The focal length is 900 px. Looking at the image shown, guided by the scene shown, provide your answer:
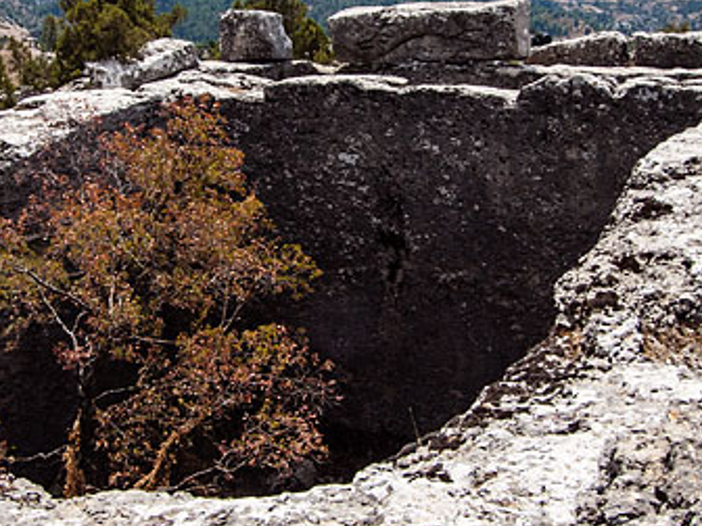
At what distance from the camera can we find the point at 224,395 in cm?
1024

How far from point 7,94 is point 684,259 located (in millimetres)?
21847

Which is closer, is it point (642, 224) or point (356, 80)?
point (642, 224)

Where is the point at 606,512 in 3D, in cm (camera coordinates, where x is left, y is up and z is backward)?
(-125, -121, -462)

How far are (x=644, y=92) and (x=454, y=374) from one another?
5.20 meters

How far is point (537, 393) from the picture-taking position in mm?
7190

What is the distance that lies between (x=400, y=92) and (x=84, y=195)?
16.7 feet

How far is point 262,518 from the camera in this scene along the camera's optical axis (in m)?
5.90

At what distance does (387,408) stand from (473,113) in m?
5.14

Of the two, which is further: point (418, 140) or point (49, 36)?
point (49, 36)

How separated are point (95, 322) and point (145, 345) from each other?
9.48 ft

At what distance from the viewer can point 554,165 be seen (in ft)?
42.8

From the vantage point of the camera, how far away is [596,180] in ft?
42.0

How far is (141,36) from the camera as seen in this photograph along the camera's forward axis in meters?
22.6

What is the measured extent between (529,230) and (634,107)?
7.60ft

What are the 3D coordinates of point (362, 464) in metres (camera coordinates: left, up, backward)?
(-0.15, -3.17, -14.63)

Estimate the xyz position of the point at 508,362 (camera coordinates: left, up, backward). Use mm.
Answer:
(-2366, -1473, -13985)

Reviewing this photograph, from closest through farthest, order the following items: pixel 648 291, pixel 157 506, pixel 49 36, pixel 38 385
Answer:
pixel 157 506 → pixel 648 291 → pixel 38 385 → pixel 49 36

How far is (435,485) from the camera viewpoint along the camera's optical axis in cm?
632

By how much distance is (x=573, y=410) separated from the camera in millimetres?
6842

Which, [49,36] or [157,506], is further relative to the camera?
[49,36]

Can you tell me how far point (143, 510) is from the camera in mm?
6254

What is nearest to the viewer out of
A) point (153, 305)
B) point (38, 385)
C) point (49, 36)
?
point (153, 305)
